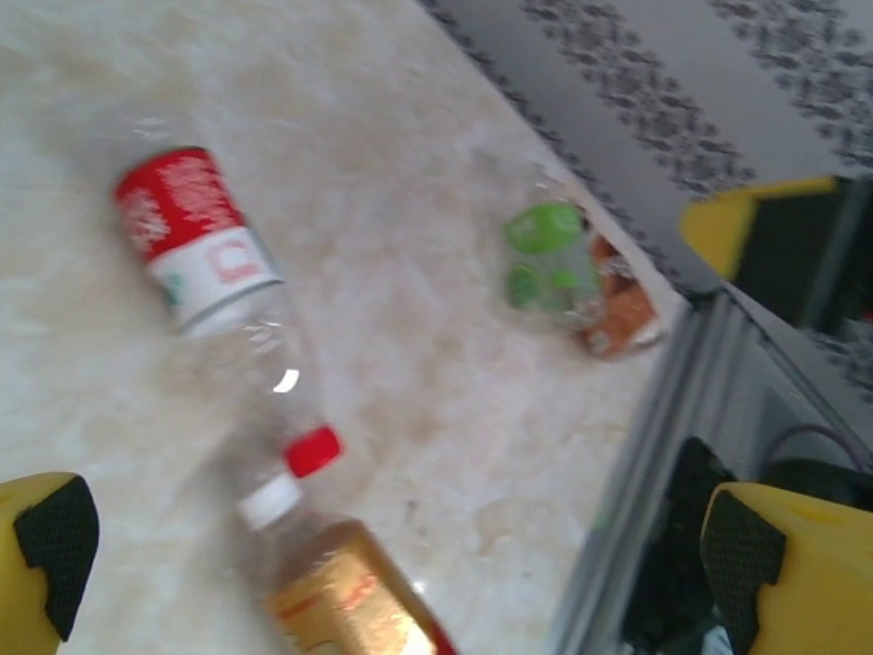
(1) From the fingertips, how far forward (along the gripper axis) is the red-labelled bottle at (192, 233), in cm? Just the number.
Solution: 23.3
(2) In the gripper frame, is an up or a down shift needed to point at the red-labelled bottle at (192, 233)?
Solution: down
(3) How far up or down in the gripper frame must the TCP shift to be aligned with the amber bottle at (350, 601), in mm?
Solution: down: 188
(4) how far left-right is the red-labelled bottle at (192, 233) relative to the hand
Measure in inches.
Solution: left: 4.3
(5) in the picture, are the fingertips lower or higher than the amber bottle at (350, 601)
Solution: higher
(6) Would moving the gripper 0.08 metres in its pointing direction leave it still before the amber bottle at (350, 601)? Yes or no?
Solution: yes
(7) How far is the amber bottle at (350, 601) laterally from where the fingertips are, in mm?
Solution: left: 22
